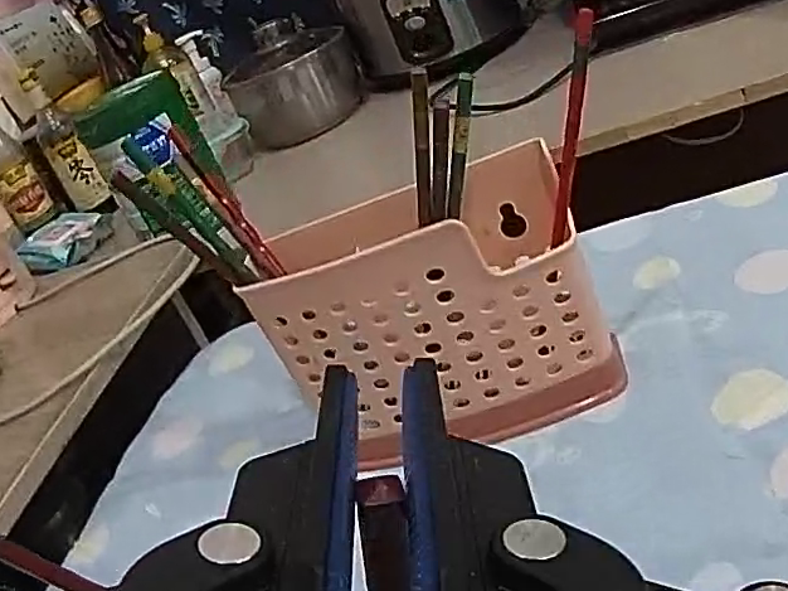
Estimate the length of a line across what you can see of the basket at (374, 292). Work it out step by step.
Real size ~ 17.9 cm
Opposite edges: (293, 374), (585, 265)
Size in pixels = sqrt((585 - 293)**2 + (374 - 265)**2) = 312 px
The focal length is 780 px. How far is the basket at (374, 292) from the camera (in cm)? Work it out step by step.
Distance from the camera = focal length * real size / size in pixels = 780 * 17.9 / 312 = 44.7 cm
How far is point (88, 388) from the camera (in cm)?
60.0
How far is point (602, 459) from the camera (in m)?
0.394
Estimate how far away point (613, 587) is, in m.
0.070
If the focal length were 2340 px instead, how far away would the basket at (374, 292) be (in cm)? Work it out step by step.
Distance from the camera = focal length * real size / size in pixels = 2340 * 17.9 / 312 = 134.2 cm
